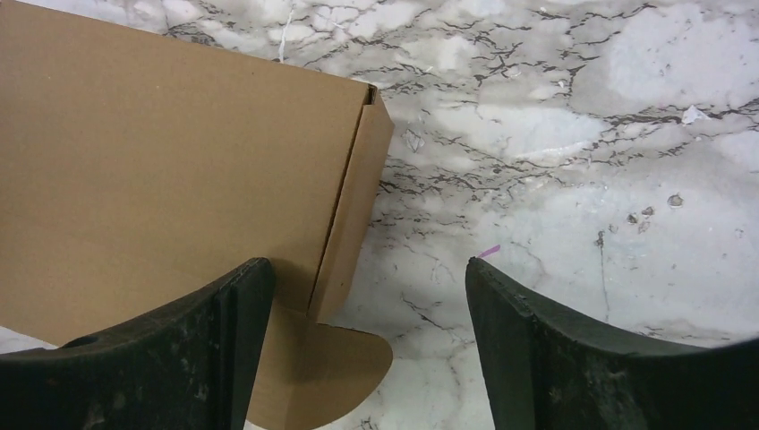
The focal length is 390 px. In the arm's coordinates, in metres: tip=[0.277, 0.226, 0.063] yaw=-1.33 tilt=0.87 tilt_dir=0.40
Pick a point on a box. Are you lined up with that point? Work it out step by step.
Box: at (193, 154)
Going straight down, the gripper lands at: (390, 253)
Offset right in the picture ≈ -0.070 m
Offset up in the picture ≈ 0.044 m
Picture right, in the arm's axes = (cos(yaw), sin(yaw)) = (cos(-1.33), sin(-1.33)) = (0.238, -0.971)
Picture up, in the arm's axes = (-sin(yaw), cos(yaw)) = (0.971, 0.238)
Move = offset right × picture right + offset up × picture up = -0.070 × (0.238, -0.971) + 0.044 × (0.971, 0.238) = (0.026, 0.078) m
Goal = tip + move = (0.277, 0.226) + (0.026, 0.078) = (0.303, 0.304) m
Length of the move = √(0.026² + 0.078²) = 0.082 m
Lined up (within 0.02 m)? 0.082 ≥ 0.02, so no
